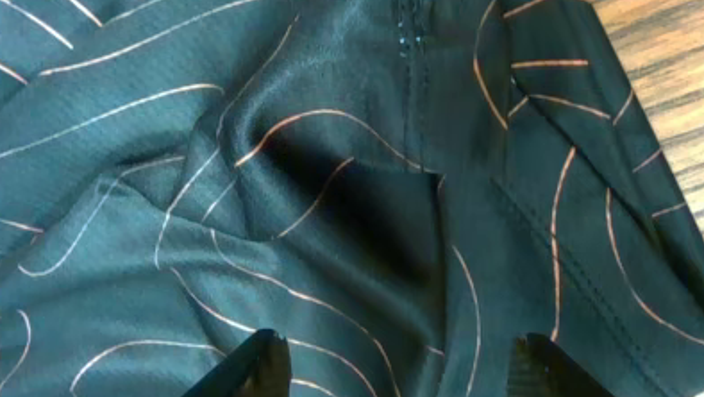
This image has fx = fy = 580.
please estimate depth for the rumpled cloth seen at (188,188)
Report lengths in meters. Approx. 0.134 meters
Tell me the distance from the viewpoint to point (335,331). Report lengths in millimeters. Approx. 155 millimeters
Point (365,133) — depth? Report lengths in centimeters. Approx. 12.5 centimeters
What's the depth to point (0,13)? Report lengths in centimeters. Approx. 14.1 centimeters
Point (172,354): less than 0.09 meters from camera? Nope
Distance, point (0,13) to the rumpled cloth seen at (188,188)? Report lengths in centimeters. Approx. 6.4 centimeters
